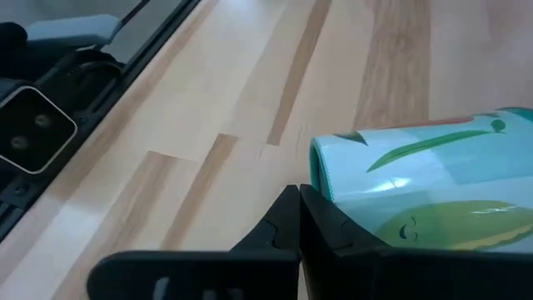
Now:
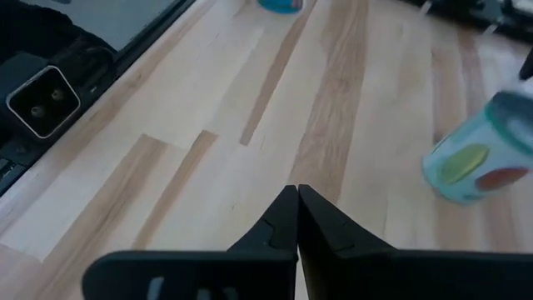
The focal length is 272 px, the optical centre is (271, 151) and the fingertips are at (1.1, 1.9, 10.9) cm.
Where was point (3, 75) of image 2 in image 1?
out of view
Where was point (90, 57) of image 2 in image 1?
[85, 73]
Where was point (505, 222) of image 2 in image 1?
out of view
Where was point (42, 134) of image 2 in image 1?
[33, 169]
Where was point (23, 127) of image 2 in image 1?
[7, 163]
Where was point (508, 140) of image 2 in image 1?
out of view
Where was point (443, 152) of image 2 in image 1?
out of view
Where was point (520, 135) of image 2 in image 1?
out of view
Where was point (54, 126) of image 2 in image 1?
[48, 158]
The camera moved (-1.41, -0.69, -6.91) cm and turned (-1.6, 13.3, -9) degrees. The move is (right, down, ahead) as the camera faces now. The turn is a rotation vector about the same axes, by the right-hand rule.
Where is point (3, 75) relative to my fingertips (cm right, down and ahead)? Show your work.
Match in image 1: out of view, so can't triangulate
Estimated depth ≈ 17.6 cm
Right of the camera ≈ -17.5 cm
Down from the camera ≈ -5.0 cm
From the fingertips = (right, down, depth) - fingertips = (-17.5, -5.0, 17.6) - (1.1, 1.9, 10.9) = (-18.6, -6.9, 6.7) cm
Would the fingertips close on that exact spot? no
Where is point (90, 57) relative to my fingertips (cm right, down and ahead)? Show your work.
Match in image 1: (85, 73)
Lens distortion: small
With the camera's turn undone = (85, 73) rotated by (1.6, -13.3, 9) degrees = (-10, 6)
Disparity in x = -10 - 90 = -100 px
Pixels from centre = -10 - 271 = -281 px
Depth = (focal length × move right - pixels from centre × move ahead) / disparity = (272 × (-1.41) - (-281) × (-6.91)) / (-100) = (-383.52 - 1941.71) / (-100) = -2325.23 / (-100) = 23.3 cm
Right of the camera ≈ -15.8 cm
Down from the camera ≈ -8.2 cm
From the fingertips = (right, down, depth) - fingertips = (-15.8, -8.2, 23.3) - (1.1, 1.9, 10.9) = (-16.9, -10.1, 12.4) cm
Would the fingertips close on that exact spot? no
